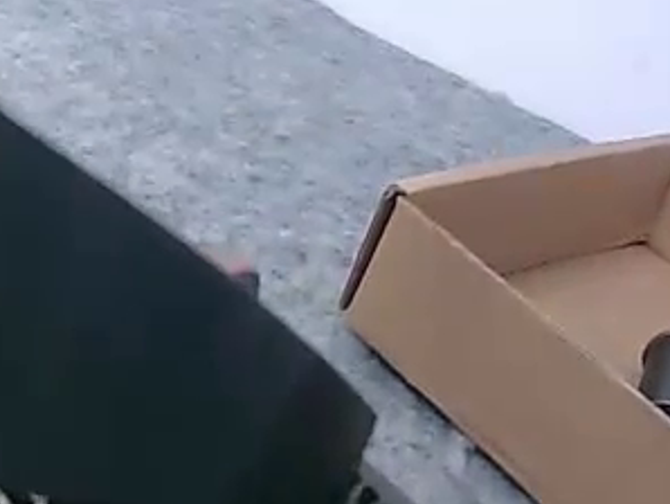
Between pixel [142, 113] and pixel [659, 70], what's closest to the camera? Tell me briefly.
Answer: That would be pixel [142, 113].
Between pixel [306, 16] and pixel [295, 309], what's closest to the camera? Tell me briefly.
Answer: That would be pixel [295, 309].
Between pixel [473, 489] and pixel [659, 277], what's closest to the camera? Tell me briefly.
Answer: That would be pixel [473, 489].
Is pixel [590, 30] more distant from the camera than 80 centimetres? (Y/N)
Answer: N
How far is pixel [473, 489] from pixel [659, 70]? Tell me briefly.
Answer: 24.6 centimetres
Pixel [306, 16] and pixel [590, 30]: distance? Tell me briefly.
Answer: It comes to 12.4 centimetres.
